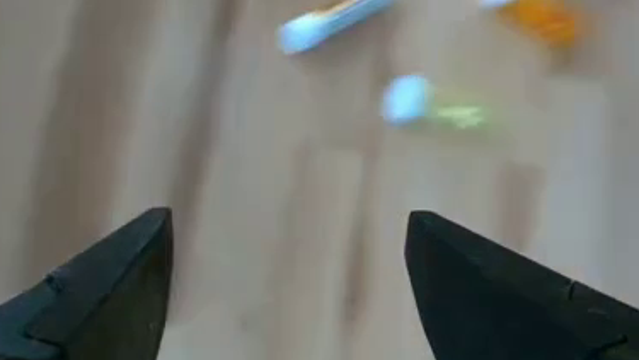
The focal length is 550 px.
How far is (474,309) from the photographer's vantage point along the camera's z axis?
8.6 centimetres

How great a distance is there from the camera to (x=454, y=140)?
1.156ft

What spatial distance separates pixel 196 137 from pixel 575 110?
257mm

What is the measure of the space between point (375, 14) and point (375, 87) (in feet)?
0.155

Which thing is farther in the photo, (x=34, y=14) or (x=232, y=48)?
(x=232, y=48)

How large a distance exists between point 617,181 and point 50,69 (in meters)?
0.365

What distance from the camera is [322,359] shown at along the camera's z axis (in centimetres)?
30.5

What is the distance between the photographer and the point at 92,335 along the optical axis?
0.063 metres

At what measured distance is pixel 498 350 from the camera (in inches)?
3.19

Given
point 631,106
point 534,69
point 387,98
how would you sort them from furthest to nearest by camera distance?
point 631,106 > point 534,69 > point 387,98

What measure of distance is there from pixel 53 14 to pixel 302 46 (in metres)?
0.137

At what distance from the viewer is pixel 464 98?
35.9 cm

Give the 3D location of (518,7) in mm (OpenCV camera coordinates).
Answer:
(131, -115, 377)

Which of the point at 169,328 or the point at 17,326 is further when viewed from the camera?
the point at 169,328

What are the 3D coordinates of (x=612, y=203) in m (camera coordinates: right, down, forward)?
(0.192, 0.015, 0.392)

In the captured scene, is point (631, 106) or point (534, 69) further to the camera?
point (631, 106)

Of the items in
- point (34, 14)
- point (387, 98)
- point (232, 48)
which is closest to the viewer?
point (34, 14)

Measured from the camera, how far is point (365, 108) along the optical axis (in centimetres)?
33.2

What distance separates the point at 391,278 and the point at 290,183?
0.261ft

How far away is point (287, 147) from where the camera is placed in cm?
31.1

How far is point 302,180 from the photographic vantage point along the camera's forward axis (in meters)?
0.312

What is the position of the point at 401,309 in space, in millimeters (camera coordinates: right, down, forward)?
(45, 73, 326)

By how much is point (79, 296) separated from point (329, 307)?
0.824ft
